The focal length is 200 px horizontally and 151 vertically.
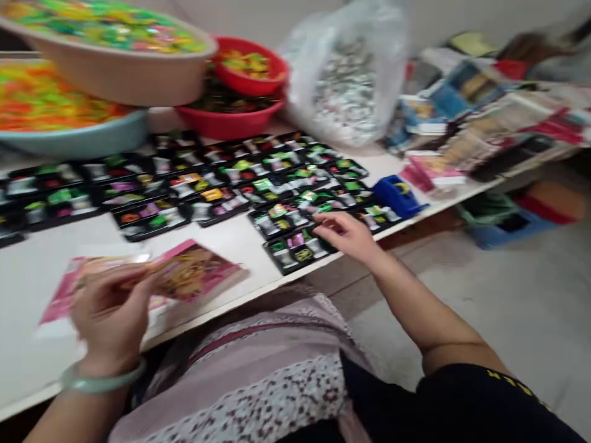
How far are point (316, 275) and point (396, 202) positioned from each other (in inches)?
28.43

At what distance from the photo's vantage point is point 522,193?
1.267 m

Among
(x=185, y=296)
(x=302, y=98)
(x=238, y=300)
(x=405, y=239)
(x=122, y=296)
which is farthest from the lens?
(x=405, y=239)

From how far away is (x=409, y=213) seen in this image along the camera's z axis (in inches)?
18.73

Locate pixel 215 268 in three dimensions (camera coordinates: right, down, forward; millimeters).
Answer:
(-121, 95, 308)

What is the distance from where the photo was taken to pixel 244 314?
402 millimetres

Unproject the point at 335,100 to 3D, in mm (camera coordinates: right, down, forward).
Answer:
(119, -474, 570)

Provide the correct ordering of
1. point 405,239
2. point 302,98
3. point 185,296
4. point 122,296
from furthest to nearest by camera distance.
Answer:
point 405,239 > point 302,98 > point 185,296 > point 122,296

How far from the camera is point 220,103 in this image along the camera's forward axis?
1.721ft

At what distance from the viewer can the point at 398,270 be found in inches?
11.00

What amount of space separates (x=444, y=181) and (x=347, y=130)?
1.128ft

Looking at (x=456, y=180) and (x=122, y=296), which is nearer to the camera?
(x=122, y=296)

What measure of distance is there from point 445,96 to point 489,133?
207mm

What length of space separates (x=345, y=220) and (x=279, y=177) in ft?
0.952

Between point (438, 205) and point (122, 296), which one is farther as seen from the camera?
point (438, 205)

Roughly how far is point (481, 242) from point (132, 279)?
1.805 metres

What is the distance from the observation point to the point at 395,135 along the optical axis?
2.004 ft

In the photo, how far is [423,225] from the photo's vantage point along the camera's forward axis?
0.894 m

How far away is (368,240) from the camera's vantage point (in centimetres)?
29.4

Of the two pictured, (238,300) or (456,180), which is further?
(456,180)

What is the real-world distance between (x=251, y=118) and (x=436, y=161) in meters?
0.551

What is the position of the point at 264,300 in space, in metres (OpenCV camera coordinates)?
(-0.068, 0.233, 0.444)

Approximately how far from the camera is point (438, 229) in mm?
871
